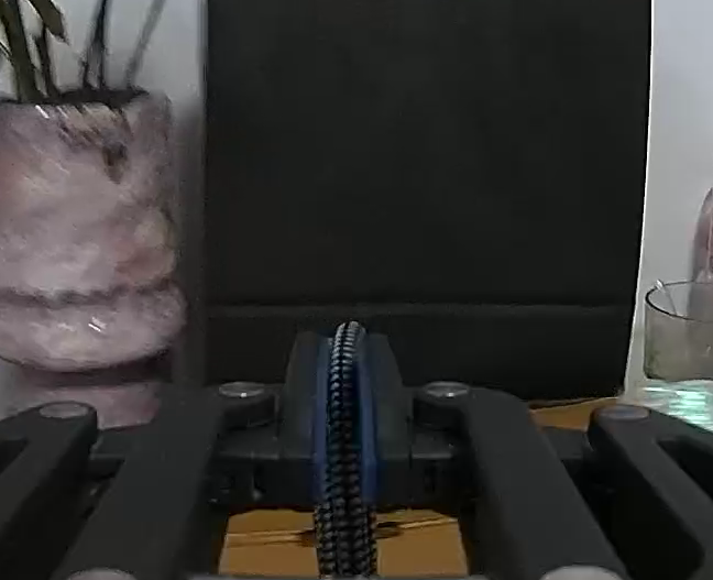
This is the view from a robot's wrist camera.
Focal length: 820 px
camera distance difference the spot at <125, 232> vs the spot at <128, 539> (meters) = 0.366
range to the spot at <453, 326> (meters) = 0.476
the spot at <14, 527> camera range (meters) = 0.073
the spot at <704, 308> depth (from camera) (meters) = 0.587
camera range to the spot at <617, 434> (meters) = 0.093
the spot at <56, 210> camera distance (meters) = 0.414
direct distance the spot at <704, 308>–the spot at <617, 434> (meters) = 0.546
